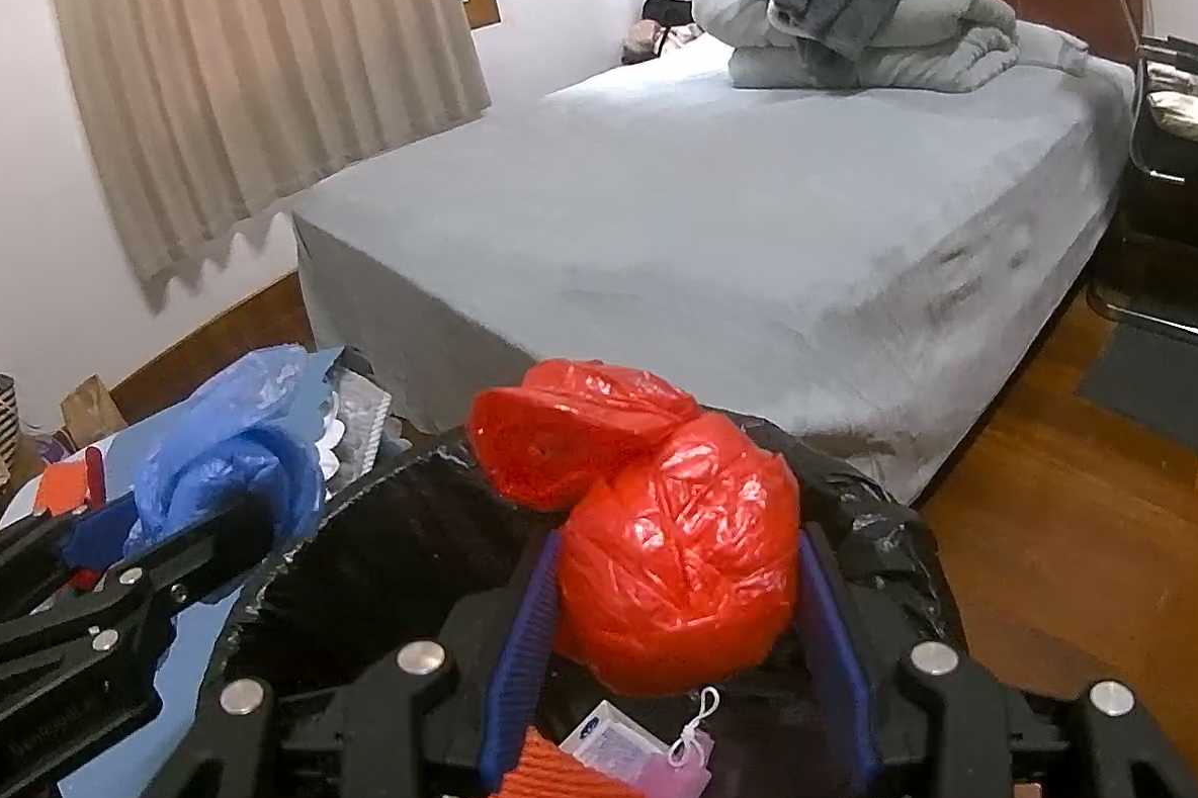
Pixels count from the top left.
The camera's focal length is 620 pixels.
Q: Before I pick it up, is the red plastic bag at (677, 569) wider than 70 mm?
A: no
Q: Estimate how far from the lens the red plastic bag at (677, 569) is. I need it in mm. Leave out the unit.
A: 103
